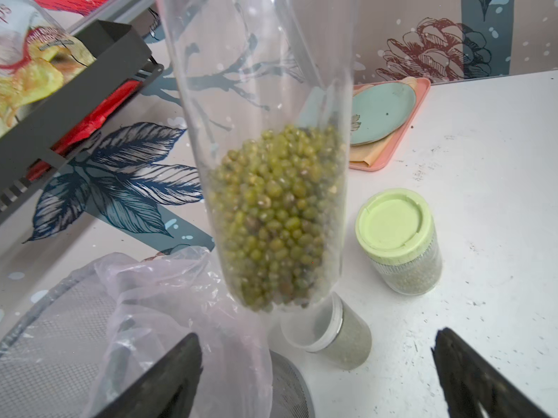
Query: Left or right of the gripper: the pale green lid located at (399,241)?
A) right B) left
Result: A)
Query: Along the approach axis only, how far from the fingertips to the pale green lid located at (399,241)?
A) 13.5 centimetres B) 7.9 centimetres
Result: A)
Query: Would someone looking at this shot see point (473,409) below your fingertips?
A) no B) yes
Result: B)
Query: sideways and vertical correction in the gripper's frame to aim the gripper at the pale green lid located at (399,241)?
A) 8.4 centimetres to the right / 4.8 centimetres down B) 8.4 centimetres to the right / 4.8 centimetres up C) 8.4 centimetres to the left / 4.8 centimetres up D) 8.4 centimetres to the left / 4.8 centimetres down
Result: A)
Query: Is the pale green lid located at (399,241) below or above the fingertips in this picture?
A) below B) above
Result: B)
